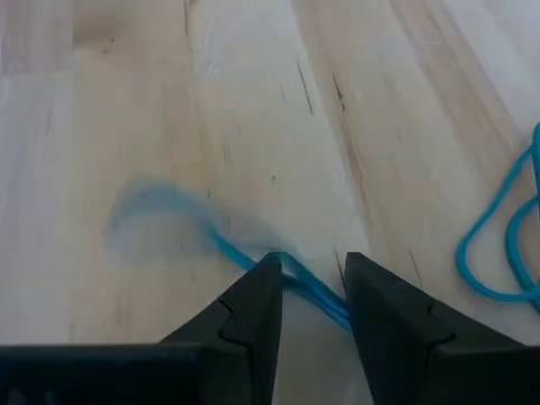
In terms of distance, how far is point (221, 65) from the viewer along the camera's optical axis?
0.14m

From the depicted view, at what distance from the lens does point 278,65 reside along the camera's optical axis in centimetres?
14.5

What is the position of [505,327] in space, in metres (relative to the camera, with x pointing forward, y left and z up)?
(0.106, -0.071, -0.038)

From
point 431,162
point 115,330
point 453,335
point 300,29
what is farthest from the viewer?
point 300,29

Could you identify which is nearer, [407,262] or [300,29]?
[407,262]

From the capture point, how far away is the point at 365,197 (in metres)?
0.12

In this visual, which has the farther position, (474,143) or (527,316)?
(474,143)

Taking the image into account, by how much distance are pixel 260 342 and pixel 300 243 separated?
5.2 cm

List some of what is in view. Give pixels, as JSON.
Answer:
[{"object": "blue rubber band", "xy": [230, 249]}]

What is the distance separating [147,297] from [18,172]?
0.06 m

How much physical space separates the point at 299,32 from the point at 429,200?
8.8cm

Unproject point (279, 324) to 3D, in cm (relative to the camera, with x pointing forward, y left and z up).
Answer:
(9.2, -0.2, -3.1)

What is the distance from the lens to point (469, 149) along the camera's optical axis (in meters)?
0.13

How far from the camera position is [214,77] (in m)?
0.14

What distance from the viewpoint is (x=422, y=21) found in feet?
0.52

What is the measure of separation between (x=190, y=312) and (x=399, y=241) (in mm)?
68

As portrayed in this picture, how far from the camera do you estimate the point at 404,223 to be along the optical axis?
4.69 inches

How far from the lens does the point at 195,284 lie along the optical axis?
4.29 inches
